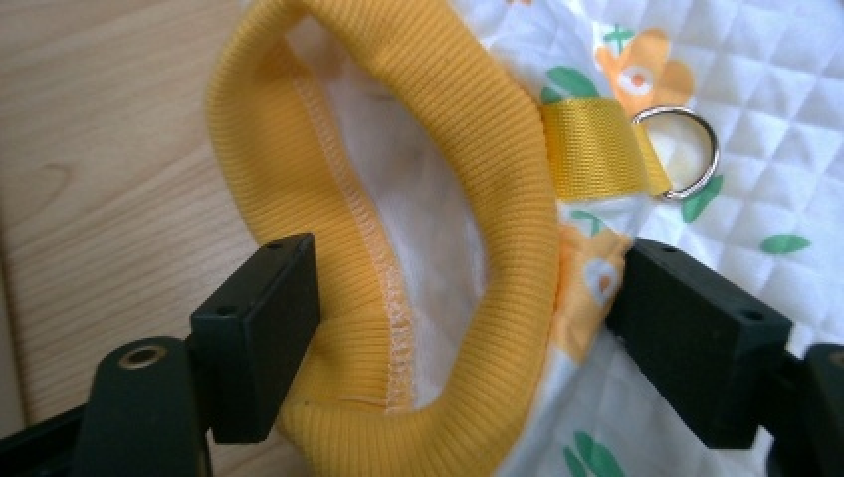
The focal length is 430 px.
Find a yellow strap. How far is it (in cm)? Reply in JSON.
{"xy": [602, 154], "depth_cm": 8.2}
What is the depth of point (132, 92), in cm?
13.3
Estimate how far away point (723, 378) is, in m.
0.06
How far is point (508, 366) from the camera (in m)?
0.07
